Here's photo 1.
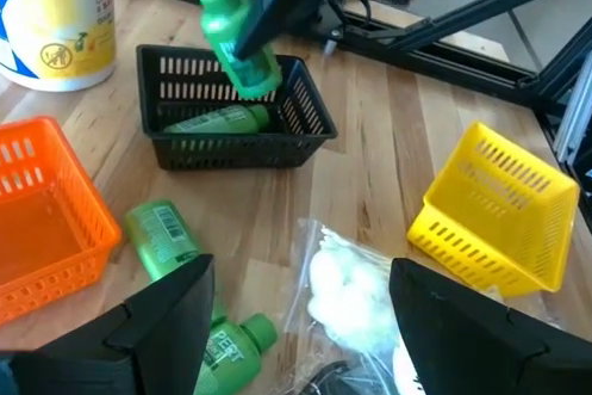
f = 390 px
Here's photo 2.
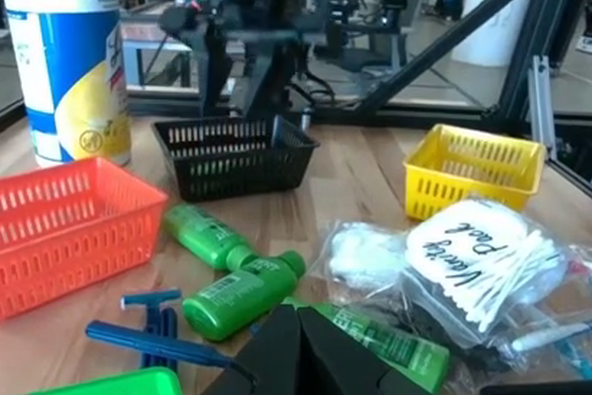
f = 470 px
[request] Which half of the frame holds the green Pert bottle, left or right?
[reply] right
